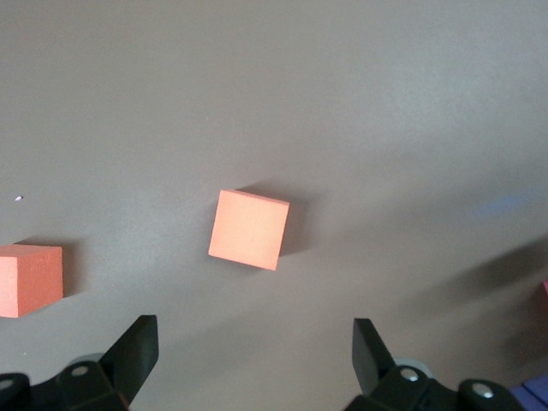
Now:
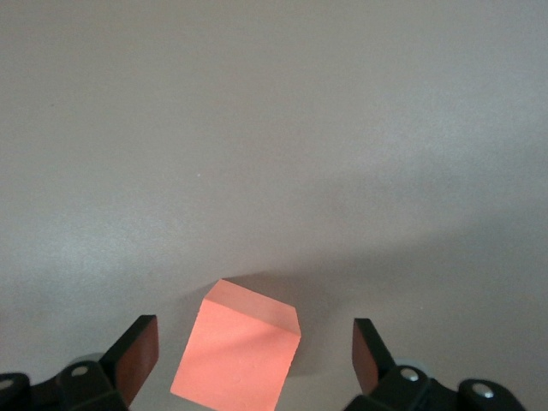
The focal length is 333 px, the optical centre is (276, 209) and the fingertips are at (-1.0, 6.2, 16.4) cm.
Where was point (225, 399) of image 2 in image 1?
[243, 254]
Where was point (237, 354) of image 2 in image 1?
[248, 224]
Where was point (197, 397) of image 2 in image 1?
[225, 255]
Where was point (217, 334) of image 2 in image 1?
[233, 212]
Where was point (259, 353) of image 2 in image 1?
[262, 221]
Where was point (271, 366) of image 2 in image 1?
[271, 229]
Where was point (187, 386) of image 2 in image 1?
[218, 249]
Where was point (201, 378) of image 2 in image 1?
[226, 242]
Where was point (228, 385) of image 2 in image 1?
[245, 245]
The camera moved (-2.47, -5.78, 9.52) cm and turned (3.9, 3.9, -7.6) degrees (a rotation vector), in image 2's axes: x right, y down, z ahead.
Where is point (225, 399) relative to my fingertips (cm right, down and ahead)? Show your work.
Match in image 1: (243, 254)
Lens distortion: small
With the camera's turn undone = (243, 254) rotated by (-3.9, -3.9, 7.6) degrees = (212, 271)
Parallax in y = 271 - 399 = -128 px
Pixels from centre = 271 - 209 = 62 px
Depth = (focal length × move down - pixels from centre × move ahead) / parallax = (333 × (-5.78) - 62 × 9.52) / (-128) = (-1924.74 - 590.24) / (-128) = -2514.98 / (-128) = 19.6 cm
Right of the camera = (x - centre x) × depth / focal length = (225 - 276) × 19.6 / 333 = -3.0 cm
Down from the camera = (y - centre y) × depth / focal length = (399 - 209) × 19.6 / 333 = 11.2 cm
Offset = (right, down, depth) - fingertips = (-3.0, 11.2, 19.6) - (-1.0, 6.2, 16.4) = (-2.0, 5.0, 3.2) cm
If I closed now, would that point be between the fingertips? no
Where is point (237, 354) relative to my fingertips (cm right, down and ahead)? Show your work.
Match in image 1: (248, 224)
Lens distortion: small
With the camera's turn undone = (248, 224) rotated by (-3.9, -3.9, 7.6) degrees = (222, 242)
Parallax in y = 242 - 354 = -112 px
Pixels from centre = 242 - 209 = 33 px
Depth = (focal length × move down - pixels from centre × move ahead) / parallax = (333 × (-5.78) - 33 × 9.52) / (-112) = (-1924.74 - 314.16) / (-112) = -2238.9 / (-112) = 20.0 cm
Right of the camera ≈ -2.4 cm
Down from the camera ≈ 8.8 cm
Offset = (right, down, depth) - fingertips = (-2.4, 8.8, 20.0) - (-1.0, 6.2, 16.4) = (-1.4, 2.6, 3.6) cm
If I closed now, would that point be between the fingertips? no
